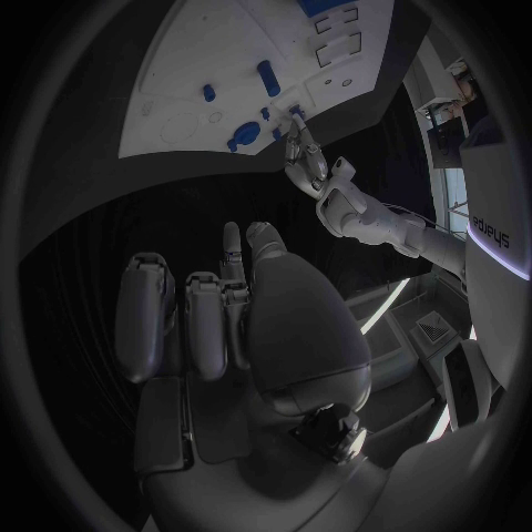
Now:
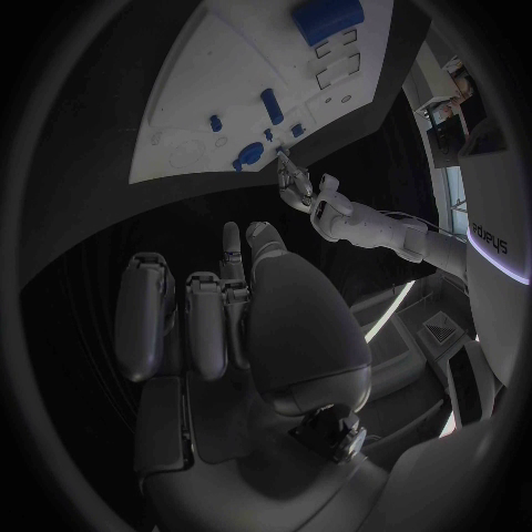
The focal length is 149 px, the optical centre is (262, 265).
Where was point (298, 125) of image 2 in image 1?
[296, 107]
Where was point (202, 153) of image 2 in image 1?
[195, 128]
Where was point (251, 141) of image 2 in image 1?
[246, 119]
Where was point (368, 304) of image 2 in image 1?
[362, 299]
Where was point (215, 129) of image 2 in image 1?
[208, 98]
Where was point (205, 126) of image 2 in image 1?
[198, 97]
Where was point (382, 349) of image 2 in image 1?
[375, 345]
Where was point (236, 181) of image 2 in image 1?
[231, 164]
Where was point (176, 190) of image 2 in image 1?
[168, 168]
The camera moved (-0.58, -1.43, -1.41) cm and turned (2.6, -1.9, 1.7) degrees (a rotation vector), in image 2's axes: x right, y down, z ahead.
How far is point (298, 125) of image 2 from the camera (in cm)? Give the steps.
Match in image 1: (296, 107)
Lens distortion: too large to triangulate
Depth by eye ≈ 25.7 cm
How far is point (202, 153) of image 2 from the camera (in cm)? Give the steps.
Match in image 1: (195, 128)
Lens distortion: too large to triangulate
Depth by eye ≈ 22.2 cm
